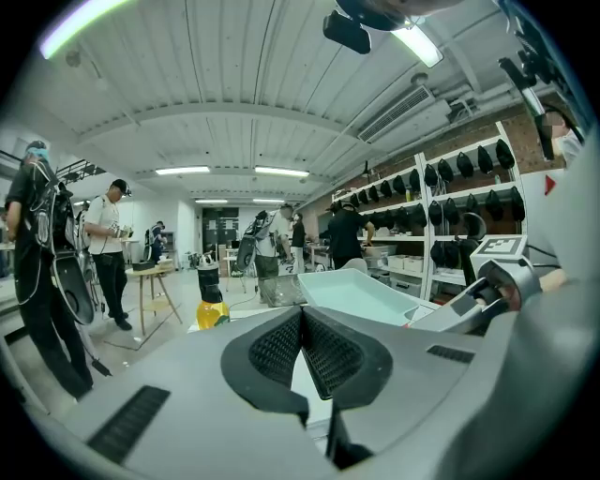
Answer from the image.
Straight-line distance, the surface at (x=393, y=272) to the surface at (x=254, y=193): 4.9m.
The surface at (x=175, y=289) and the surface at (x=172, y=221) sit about 2.4m from each other.
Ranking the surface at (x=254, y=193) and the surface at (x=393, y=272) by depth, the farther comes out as the surface at (x=254, y=193).
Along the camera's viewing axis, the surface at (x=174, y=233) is 3.7m out.
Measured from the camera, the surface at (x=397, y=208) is 1.7m away.
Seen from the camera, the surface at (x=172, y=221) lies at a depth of 3.7m.
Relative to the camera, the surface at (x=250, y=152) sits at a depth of 2.8m.
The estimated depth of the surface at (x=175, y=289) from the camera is 2.5m.
